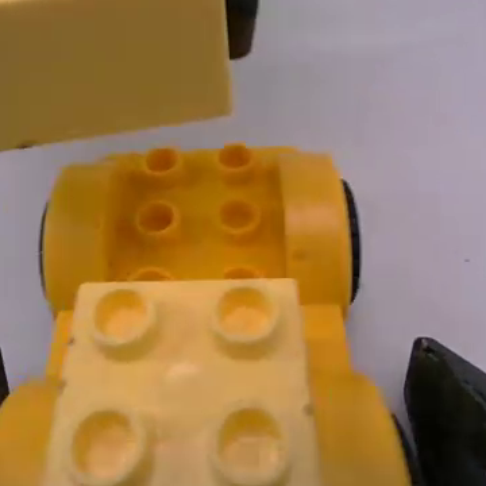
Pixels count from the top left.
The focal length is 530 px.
Is the pale yellow block seen at (185, 396) inside 20mm of the manipulator's finger tips? No
